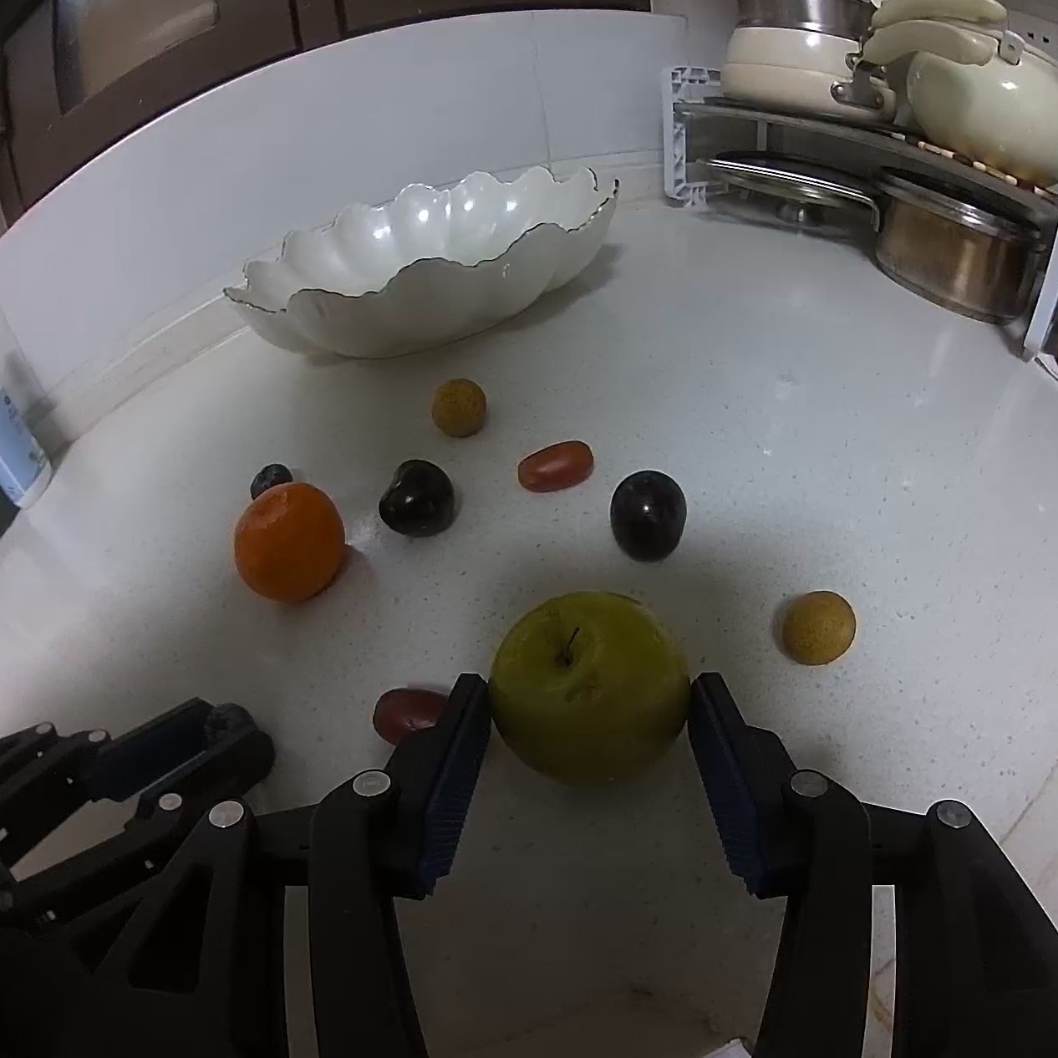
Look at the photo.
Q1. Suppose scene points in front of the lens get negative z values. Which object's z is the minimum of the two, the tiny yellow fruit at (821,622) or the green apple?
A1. The tiny yellow fruit.

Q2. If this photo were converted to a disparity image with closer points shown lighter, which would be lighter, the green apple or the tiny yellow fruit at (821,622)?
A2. The green apple.

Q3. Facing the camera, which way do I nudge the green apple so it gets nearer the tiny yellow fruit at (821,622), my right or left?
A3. Left.

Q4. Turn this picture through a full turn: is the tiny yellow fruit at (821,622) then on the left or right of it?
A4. Right.

